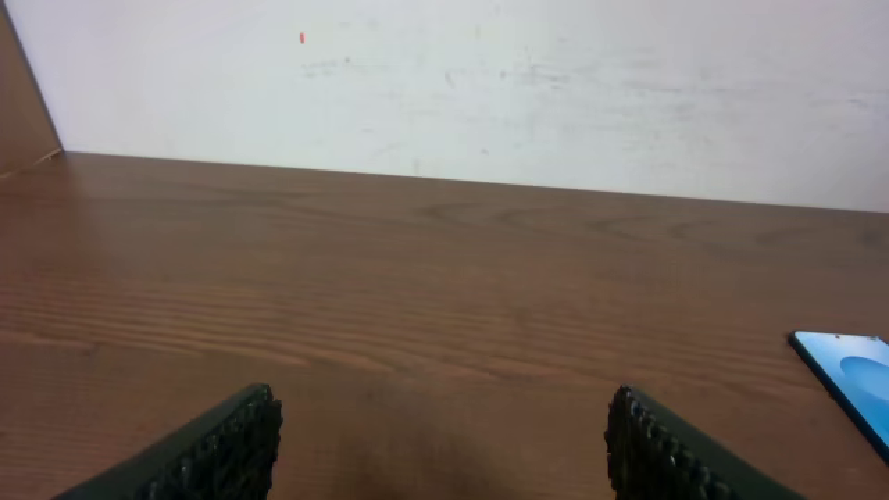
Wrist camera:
[request] How far must I push the gripper forward so the fingertips line up with the phone? Roughly is fine.
[reply] ~20 centimeters
[request] How big is the sideways gap from the hand to the phone, and which way? Roughly is fine.
[reply] right: 31 centimeters
